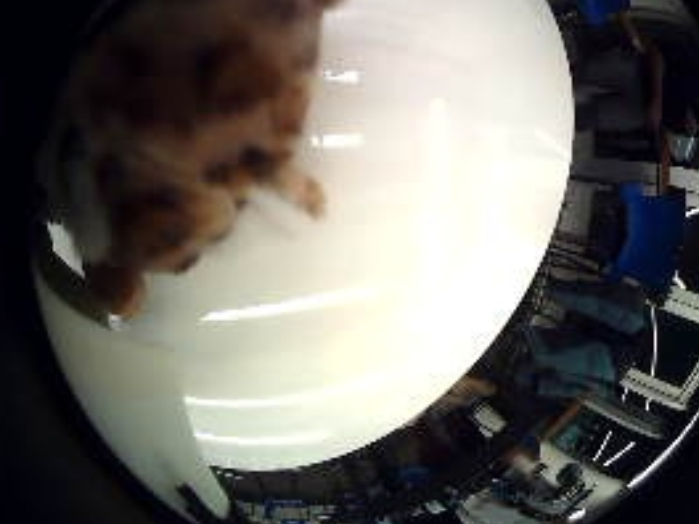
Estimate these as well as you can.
**Question:** does the point at (356,160) sit further than 6.5 inches away from the lens
Yes or no?
**Answer:** no

**Question:** Tell me whether the point at (475,86) is closer to the camera than the point at (512,178). Yes or no?
**Answer:** yes

**Question:** is the point at (387,67) more distant from the lens than the point at (514,255)
Yes or no?
**Answer:** no

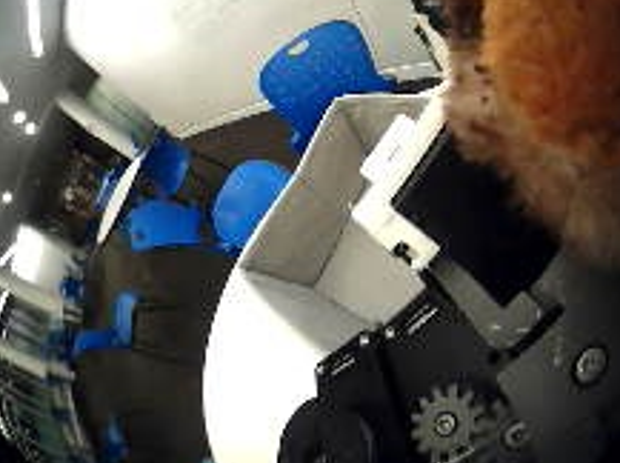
**Question:** does the point at (275,150) sit further than 50 inches away from the lens
Yes or no?
**Answer:** yes

**Question:** Tell me whether the point at (261,152) is closer to the camera than the point at (201,341). Yes or no?
**Answer:** no

**Question:** is the point at (252,287) more distant from the lens than the point at (187,38)
Yes or no?
**Answer:** no

